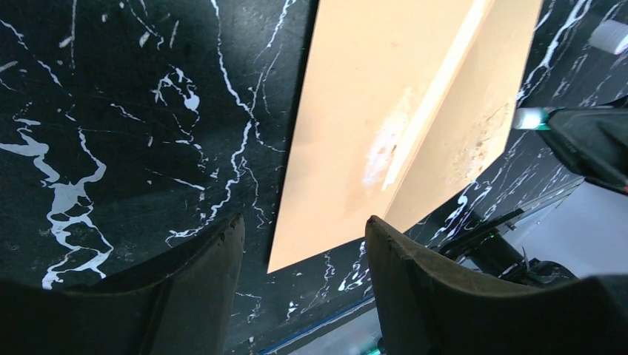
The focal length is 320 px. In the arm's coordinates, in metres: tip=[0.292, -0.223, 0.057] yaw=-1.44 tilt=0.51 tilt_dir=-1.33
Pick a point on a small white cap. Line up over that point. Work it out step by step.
Small white cap: at (609, 36)
Going straight down, the gripper lands at: (268, 166)
Offset right in the picture ≈ 0.282 m
Offset up in the picture ≈ 0.018 m
Picture right, in the arm's axes = (cos(yaw), sin(yaw)) = (cos(-1.44), sin(-1.44)) = (0.130, -0.991)
Picture up, in the arm's axes = (-sin(yaw), cos(yaw)) = (0.991, 0.130)
Move = offset right · picture right + offset up · picture up = 0.282 · (0.130, -0.991) + 0.018 · (0.991, 0.130) = (0.054, -0.277) m
New position = tip + move = (0.292, -0.223) + (0.054, -0.277) = (0.346, -0.500) m
Distance to move = √(0.054² + (-0.277)²) = 0.282 m
Lined up before the move (within 0.02 m)? 0.282 ≥ 0.02, so no
